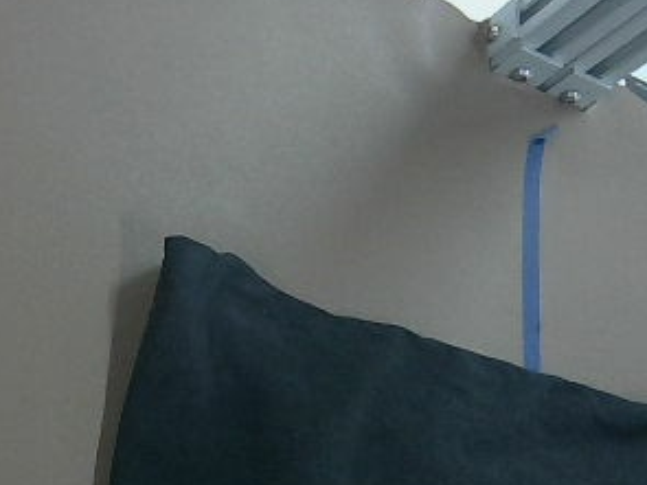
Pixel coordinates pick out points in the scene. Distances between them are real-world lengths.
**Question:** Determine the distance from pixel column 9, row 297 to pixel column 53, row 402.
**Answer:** 4.2cm

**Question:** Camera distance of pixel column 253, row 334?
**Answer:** 40.6cm

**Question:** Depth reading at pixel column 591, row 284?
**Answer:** 52.5cm

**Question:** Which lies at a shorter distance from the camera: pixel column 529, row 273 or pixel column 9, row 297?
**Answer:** pixel column 9, row 297

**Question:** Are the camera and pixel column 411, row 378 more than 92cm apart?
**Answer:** no

